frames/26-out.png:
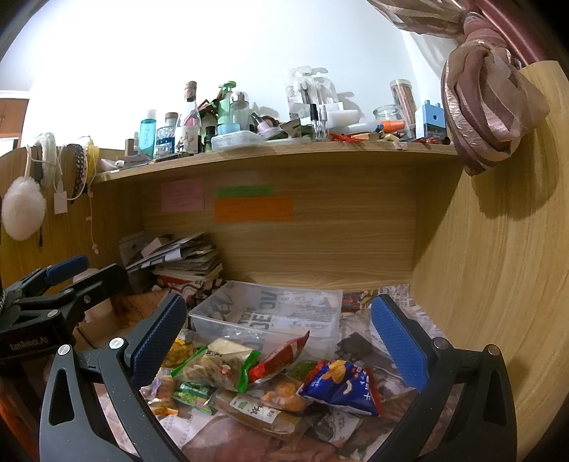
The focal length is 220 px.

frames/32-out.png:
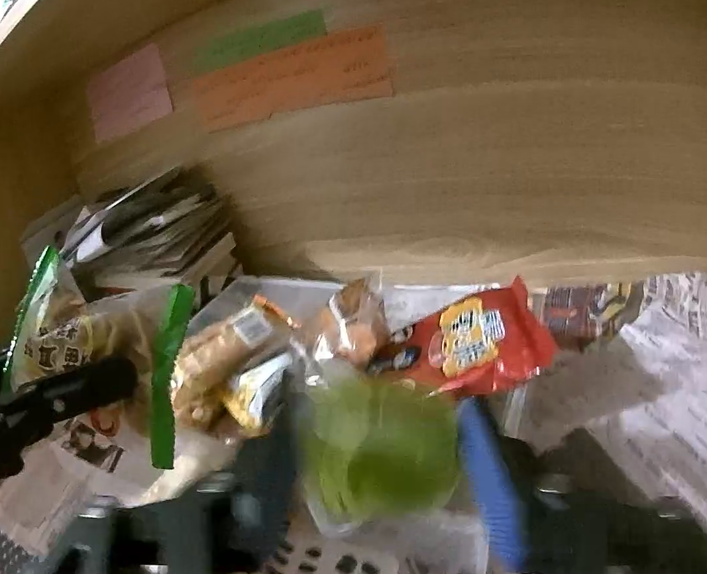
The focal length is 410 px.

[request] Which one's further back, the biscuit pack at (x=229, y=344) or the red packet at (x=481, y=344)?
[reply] biscuit pack
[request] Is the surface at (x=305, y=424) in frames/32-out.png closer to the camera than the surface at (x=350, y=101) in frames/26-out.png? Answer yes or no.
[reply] Yes
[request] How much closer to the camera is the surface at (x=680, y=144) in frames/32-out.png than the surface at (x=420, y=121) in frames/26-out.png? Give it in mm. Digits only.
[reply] 61
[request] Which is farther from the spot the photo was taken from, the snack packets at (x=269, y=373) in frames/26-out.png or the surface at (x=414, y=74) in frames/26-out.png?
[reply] surface at (x=414, y=74) in frames/26-out.png
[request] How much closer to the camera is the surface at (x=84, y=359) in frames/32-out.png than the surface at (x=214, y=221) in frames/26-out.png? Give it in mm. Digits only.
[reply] 430
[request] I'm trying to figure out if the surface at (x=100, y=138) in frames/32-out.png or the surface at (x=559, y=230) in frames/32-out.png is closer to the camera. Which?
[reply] surface at (x=559, y=230) in frames/32-out.png
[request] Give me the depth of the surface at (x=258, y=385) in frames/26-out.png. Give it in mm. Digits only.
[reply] 222
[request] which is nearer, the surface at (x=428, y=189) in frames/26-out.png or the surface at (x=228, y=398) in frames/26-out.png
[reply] surface at (x=228, y=398) in frames/26-out.png
